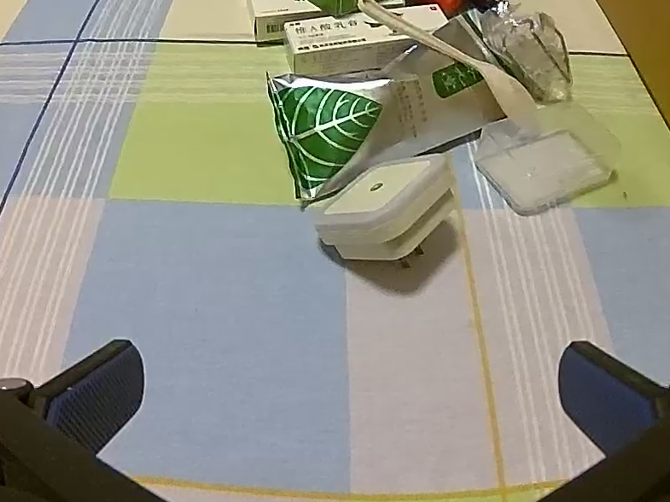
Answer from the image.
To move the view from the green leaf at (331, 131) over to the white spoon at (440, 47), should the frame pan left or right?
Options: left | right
right
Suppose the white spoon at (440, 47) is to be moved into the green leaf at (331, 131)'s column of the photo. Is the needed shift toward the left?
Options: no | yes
yes
